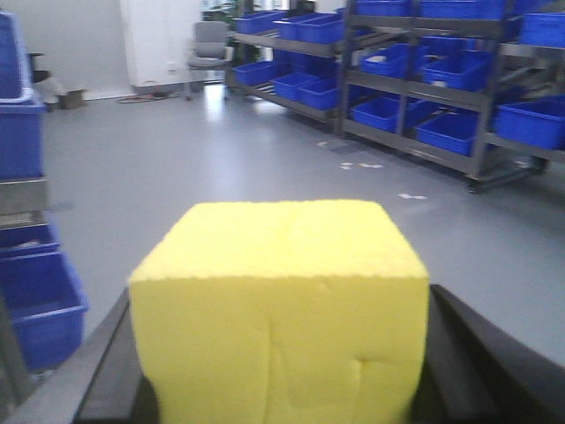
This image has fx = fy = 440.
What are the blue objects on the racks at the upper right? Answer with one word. Bins
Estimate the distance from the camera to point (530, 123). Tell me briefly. The range from the camera to point (530, 123) is 87.6 in.
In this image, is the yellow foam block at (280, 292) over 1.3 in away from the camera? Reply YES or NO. YES
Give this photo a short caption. Yellow block in a storage room
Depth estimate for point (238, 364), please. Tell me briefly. The picture puts point (238, 364) at a depth of 3.1 in.
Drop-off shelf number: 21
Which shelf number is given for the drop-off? The drop-off shelf number is 21.
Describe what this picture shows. A bright yellow block is close to the camera, with a grey floor and metal racks holding blue bins in the background.
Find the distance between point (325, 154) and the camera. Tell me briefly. Looking through the camera, point (325, 154) is about 126.3 in away.
